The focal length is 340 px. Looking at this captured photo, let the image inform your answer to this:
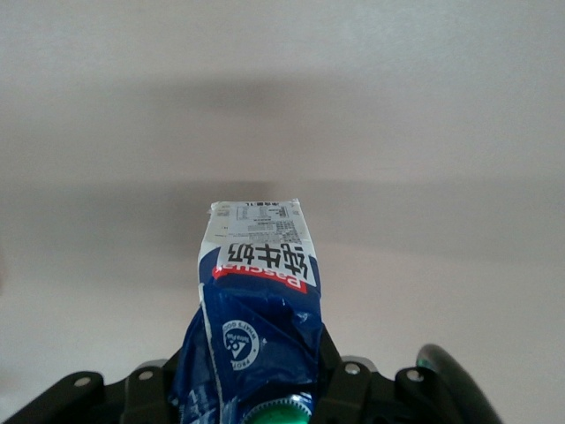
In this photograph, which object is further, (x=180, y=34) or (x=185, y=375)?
(x=180, y=34)

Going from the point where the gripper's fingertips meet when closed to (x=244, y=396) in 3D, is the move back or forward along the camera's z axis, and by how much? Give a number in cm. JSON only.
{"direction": "back", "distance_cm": 4.9}

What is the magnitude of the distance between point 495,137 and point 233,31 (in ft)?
0.913

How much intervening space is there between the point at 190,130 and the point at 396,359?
40.5 cm

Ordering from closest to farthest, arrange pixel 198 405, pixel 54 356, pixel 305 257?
pixel 198 405 → pixel 305 257 → pixel 54 356

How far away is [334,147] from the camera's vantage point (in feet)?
1.178

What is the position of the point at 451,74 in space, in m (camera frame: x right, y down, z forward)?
(0.158, -0.131, 0.320)

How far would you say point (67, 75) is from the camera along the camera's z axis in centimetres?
35.1

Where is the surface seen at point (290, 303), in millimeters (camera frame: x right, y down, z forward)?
(2, 35, 133)

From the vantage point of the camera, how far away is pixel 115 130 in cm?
37.2

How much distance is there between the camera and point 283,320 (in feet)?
0.427

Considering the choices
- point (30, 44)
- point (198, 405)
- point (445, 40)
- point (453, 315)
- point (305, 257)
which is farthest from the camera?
point (453, 315)

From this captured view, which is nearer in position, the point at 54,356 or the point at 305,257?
the point at 305,257

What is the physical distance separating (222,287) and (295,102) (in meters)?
0.254

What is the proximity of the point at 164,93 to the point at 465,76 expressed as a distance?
0.296 meters

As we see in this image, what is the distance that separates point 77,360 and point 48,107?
1.289 ft

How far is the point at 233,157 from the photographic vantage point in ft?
1.224

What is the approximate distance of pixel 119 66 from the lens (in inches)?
13.52

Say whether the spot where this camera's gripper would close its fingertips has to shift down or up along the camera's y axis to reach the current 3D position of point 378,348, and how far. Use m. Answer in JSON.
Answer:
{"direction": "down", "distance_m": 0.127}

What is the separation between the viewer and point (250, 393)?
11.5 centimetres

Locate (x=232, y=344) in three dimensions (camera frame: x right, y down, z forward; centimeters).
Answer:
(-1.8, 4.7, 12.1)

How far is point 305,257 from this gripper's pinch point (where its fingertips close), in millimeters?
44

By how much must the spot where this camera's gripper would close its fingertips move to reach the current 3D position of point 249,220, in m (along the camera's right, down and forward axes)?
(-0.013, -0.055, 0.066)

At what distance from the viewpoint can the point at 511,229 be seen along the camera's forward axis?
1.245ft

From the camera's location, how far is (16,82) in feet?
1.177

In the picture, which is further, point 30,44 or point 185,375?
point 30,44

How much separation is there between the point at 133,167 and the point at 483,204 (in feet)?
1.285
